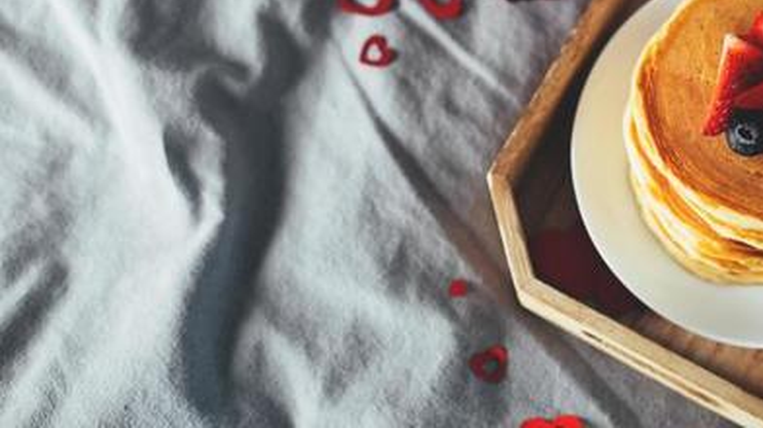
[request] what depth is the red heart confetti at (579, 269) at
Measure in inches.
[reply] Maybe 31.5 inches.
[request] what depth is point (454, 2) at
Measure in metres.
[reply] Around 0.852 metres.
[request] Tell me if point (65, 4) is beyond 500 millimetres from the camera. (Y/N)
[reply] Y.
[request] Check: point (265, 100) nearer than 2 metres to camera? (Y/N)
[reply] Y.
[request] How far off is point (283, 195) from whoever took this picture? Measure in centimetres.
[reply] About 83.4 centimetres.
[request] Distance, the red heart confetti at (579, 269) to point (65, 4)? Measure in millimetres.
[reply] Approximately 253 millimetres.
